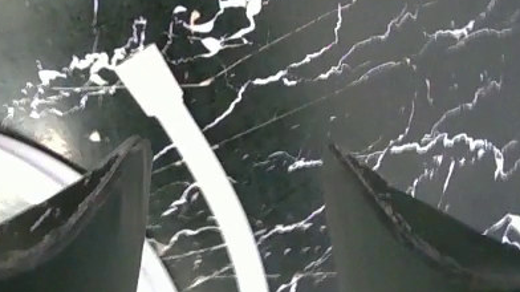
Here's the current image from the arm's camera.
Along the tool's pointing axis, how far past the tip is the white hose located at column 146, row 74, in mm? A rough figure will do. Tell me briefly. I'd say 89 millimeters.
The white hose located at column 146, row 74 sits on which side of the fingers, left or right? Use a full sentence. For the white hose located at column 146, row 74, it's left.
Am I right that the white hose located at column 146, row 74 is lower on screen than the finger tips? No.
